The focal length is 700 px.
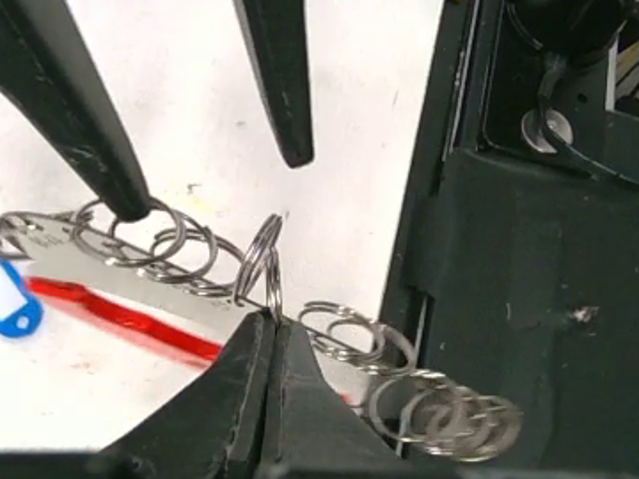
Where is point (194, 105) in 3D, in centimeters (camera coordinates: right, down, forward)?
(-6.7, -7.1, 37.2)

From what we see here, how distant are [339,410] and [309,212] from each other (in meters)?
0.267

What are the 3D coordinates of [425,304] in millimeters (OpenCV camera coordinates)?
(53, 33, 352)

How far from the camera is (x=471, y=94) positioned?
405mm

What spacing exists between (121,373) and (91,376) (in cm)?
1.3

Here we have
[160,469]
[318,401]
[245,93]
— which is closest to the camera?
[160,469]

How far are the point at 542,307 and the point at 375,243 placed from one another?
0.297ft

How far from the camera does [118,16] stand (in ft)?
1.270

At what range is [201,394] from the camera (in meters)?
0.099

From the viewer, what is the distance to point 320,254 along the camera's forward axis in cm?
35.0

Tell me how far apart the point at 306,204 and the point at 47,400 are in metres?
0.154

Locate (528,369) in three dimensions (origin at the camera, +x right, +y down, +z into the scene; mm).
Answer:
(102, 64, 342)

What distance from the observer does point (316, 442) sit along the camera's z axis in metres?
0.082

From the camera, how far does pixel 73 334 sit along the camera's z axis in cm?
31.3

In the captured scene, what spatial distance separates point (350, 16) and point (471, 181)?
12.3 centimetres

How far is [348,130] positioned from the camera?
382mm

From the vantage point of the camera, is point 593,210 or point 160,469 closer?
point 160,469

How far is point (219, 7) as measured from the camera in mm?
401

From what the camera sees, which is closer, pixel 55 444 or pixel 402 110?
pixel 55 444

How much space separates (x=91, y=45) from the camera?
0.377 metres

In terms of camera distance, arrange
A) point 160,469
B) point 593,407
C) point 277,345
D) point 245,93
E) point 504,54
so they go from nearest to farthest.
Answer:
point 160,469, point 277,345, point 593,407, point 245,93, point 504,54

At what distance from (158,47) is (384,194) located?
14.8 centimetres

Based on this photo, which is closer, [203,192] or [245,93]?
[203,192]
